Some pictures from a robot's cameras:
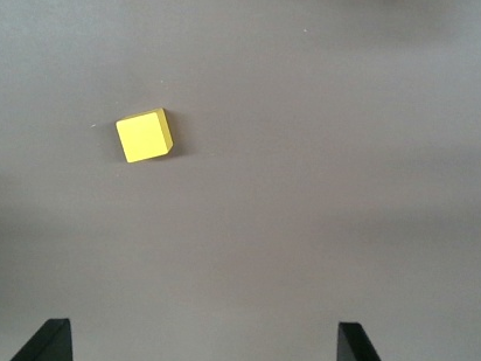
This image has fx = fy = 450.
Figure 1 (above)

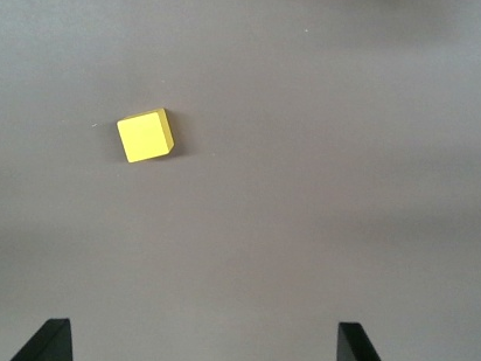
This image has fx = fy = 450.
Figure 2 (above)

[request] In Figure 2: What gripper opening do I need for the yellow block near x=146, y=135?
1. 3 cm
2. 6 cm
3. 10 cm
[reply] 2
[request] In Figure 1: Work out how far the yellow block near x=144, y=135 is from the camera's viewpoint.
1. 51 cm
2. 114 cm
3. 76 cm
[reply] 1
